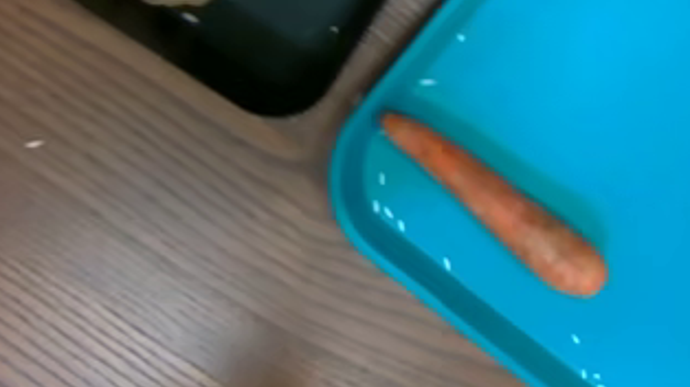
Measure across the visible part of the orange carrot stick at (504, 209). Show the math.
True size ~ 12.3 cm
Edge pixels: (389, 114), (598, 288)
Size in the image = sqrt((598 - 389)**2 + (288 - 114)**2) = 272 px
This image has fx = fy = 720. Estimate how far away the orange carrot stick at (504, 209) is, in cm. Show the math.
Distance from the camera = focal length * true size / size in the image = 720 * 12.3 / 272 = 32.6 cm
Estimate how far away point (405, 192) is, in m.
0.33
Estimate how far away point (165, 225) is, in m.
0.33
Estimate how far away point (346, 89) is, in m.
0.32
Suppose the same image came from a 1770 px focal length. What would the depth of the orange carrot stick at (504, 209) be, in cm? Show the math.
Distance from the camera = focal length * true size / size in the image = 1770 * 12.3 / 272 = 80.0 cm
